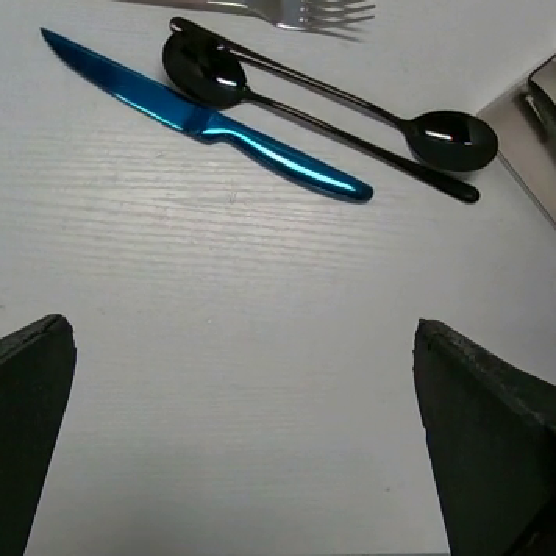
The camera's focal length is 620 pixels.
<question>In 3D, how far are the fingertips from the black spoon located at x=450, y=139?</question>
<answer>~26.3 cm</answer>
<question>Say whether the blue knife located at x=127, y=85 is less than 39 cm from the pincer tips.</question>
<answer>yes</answer>
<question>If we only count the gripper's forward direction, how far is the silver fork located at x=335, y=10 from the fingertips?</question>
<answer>~28.5 cm</answer>
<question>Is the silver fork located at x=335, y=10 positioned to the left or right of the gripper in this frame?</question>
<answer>right</answer>
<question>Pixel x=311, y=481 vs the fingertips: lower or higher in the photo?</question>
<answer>lower</answer>
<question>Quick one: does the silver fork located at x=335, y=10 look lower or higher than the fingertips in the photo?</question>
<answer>higher</answer>
